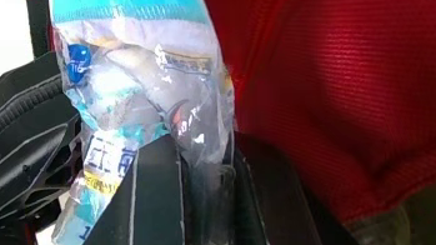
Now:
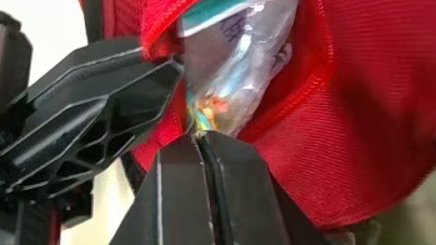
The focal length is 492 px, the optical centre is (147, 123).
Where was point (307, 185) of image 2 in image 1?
hidden
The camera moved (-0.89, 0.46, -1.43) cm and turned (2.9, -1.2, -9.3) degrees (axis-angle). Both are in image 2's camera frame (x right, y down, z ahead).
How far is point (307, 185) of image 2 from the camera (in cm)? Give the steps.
In image 1: hidden, so can't triangulate
Estimated depth ≈ 12.0 cm
